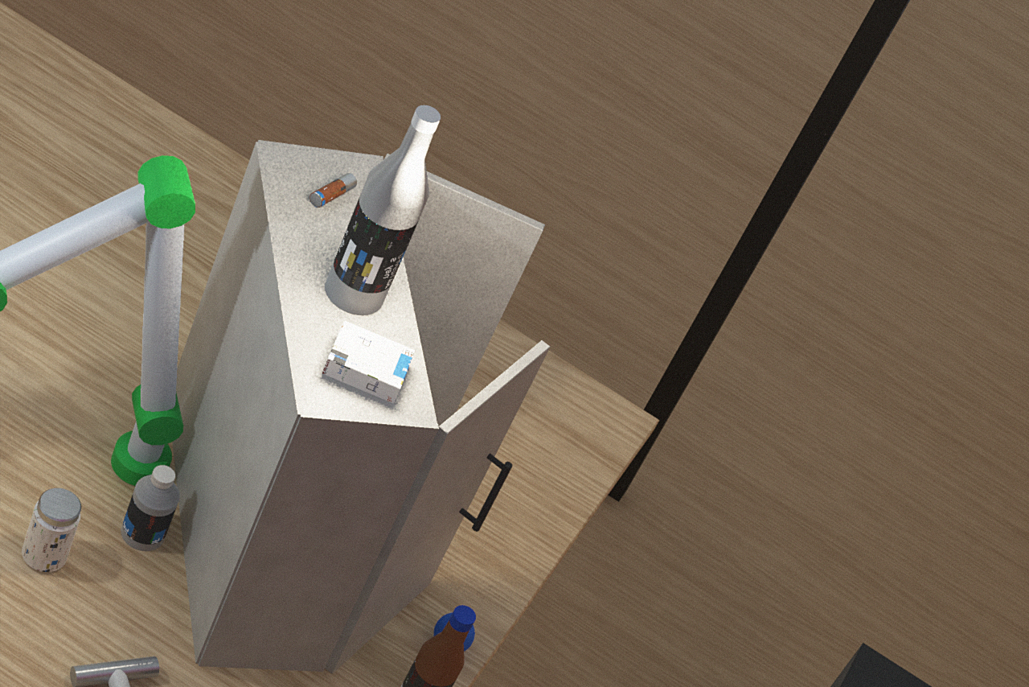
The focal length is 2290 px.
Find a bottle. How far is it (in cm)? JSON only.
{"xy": [151, 510], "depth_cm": 303.3}
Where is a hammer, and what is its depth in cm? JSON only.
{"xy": [114, 672], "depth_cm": 291.5}
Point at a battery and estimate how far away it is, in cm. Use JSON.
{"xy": [333, 190], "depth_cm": 291.6}
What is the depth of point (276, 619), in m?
2.947
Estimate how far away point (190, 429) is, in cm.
314.8
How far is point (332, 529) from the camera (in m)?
2.828
